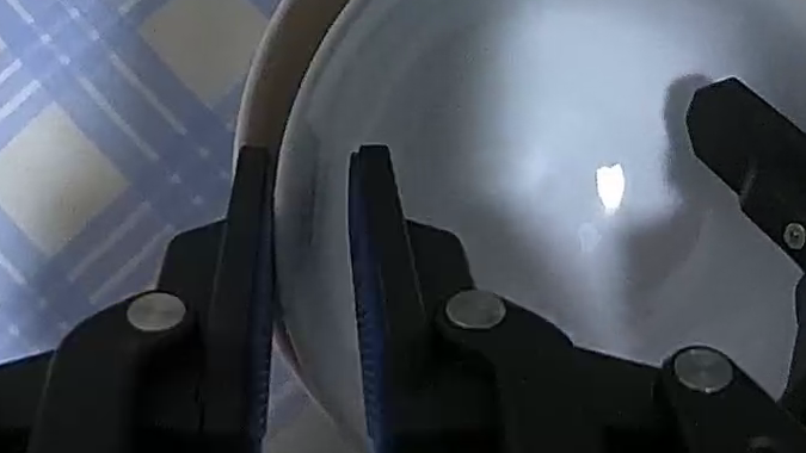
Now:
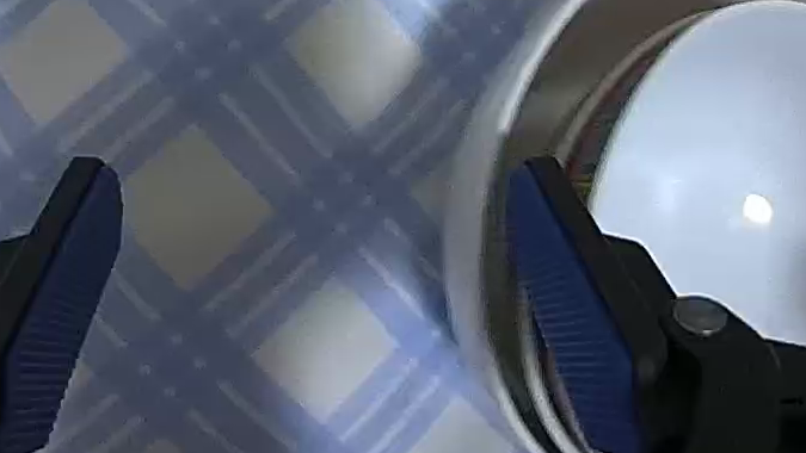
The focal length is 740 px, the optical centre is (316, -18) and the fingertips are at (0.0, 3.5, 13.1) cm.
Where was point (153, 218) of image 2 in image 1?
[22, 194]
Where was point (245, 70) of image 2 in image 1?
[103, 57]
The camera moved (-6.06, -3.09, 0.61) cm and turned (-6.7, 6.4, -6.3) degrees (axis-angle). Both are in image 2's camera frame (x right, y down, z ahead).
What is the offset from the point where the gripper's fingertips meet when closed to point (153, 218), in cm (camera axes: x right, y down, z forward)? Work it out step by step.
Match in image 1: (22, 194)
Lens distortion: too large to triangulate
Estimated depth ≈ 16.2 cm
Right of the camera ≈ -3.8 cm
Down from the camera ≈ 5.5 cm
Offset = (right, down, depth) − fingertips = (-3.8, 5.5, 16.2) − (0.0, 3.5, 13.1) = (-3.8, 2.0, 3.1) cm
If I closed now, would that point be between the fingertips? no
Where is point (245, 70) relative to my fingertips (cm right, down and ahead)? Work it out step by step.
Match in image 1: (103, 57)
Lens distortion: small
Corrected for the turn = (103, 57) rotated by (6.7, -6.4, 6.3) degrees = (9, -58)
Shift in x = 9 − 245 = -236 px
Pixels from centre = 9 − 316 = -307 px
Depth = (focal length × move right − pixels from centre × move ahead) ÷ shift = (740 × (-6.06) − (-307) × 0.61) ÷ (-236) = (-4484.4 − (-187.27)) ÷ (-236) = -4297.13 ÷ (-236) = 18.2 cm
Right of the camera = (x − centre x) × depth ÷ focal length = (245 − 316) × 18.2 ÷ 740 = -1.7 cm
Down from the camera = (y − centre y) × depth ÷ focal length = (70 − (-18)) × 18.2 ÷ 740 = 2.2 cm
Offset = (right, down, depth) − fingertips = (-1.7, 2.2, 18.2) − (0.0, 3.5, 13.1) = (-1.7, -1.3, 5.1) cm
If I closed now, would that point be between the fingertips? no
